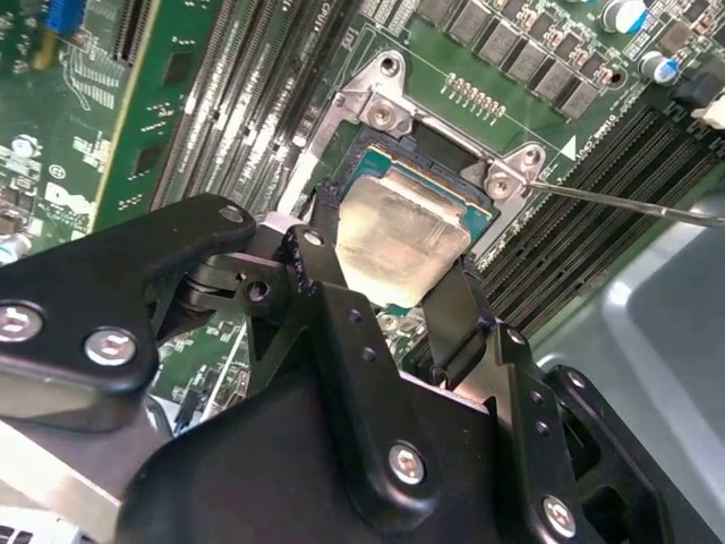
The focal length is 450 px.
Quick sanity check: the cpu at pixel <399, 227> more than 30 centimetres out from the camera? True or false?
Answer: false
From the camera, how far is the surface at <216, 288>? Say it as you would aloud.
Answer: ten centimetres
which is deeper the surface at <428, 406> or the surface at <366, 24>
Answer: the surface at <366, 24>
